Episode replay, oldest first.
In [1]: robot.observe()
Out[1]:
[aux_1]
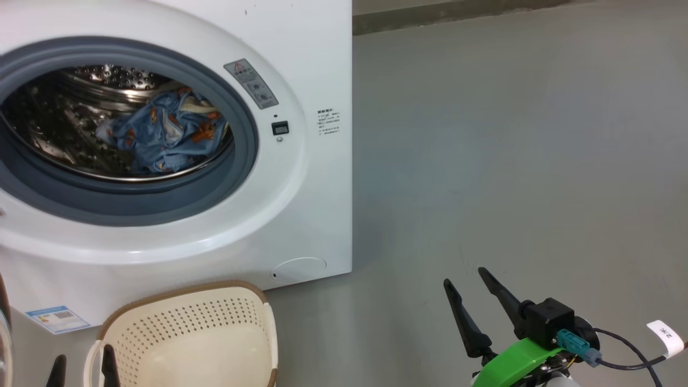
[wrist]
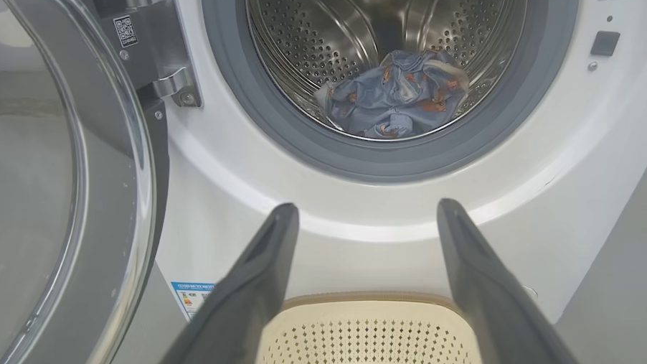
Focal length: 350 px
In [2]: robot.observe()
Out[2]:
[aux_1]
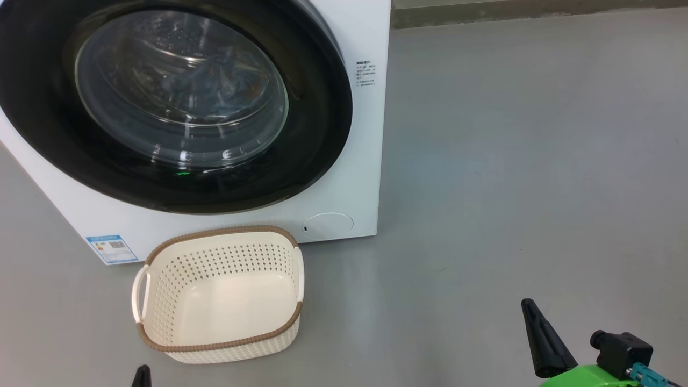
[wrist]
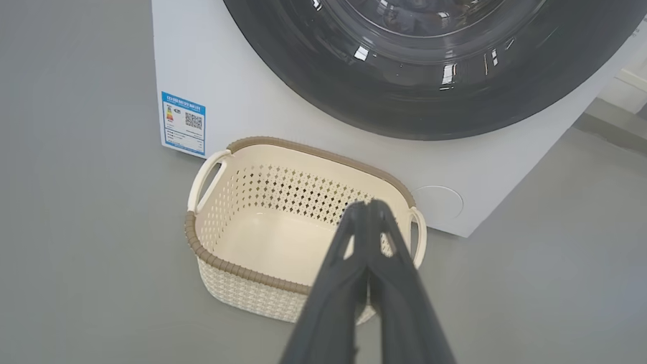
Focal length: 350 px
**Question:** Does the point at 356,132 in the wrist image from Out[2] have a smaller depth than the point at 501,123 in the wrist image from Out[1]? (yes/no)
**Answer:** No

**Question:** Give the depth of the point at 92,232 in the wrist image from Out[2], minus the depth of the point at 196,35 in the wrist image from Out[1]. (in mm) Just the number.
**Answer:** 215

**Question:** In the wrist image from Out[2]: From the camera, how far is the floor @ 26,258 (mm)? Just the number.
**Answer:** 486

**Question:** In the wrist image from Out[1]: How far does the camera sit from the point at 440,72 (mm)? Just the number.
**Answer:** 435

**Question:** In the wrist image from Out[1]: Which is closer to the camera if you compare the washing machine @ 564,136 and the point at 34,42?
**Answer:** point at 34,42

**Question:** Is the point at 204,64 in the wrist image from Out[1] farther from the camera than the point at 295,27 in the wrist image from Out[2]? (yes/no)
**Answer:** No

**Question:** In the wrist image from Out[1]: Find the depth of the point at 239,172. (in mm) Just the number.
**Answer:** 398

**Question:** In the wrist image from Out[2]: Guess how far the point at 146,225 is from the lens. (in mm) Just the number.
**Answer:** 551

